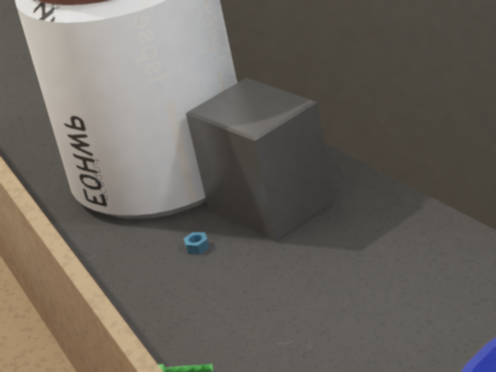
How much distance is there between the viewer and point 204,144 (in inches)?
23.59

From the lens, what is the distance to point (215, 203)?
61.7 centimetres

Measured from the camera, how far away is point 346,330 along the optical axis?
53.2cm

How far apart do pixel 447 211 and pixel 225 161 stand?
98mm

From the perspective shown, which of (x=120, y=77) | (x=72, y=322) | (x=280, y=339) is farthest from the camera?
(x=120, y=77)

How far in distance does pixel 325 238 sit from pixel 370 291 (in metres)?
0.05

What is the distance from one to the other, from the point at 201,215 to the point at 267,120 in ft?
0.23

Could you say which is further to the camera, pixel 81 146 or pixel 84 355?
pixel 81 146

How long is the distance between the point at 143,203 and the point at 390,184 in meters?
0.11

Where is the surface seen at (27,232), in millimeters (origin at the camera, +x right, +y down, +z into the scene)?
(-83, 17, 512)

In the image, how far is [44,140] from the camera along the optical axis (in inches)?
28.13

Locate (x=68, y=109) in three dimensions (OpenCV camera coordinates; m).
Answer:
(-0.079, -0.034, 0.604)

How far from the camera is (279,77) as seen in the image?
1.03 meters

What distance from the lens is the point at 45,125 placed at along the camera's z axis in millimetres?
729

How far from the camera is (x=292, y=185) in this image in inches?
23.22

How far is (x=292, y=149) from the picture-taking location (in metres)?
0.58

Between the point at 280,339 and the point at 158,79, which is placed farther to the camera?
the point at 158,79

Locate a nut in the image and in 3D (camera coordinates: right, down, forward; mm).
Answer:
(196, 242), at (-22, 25, 595)
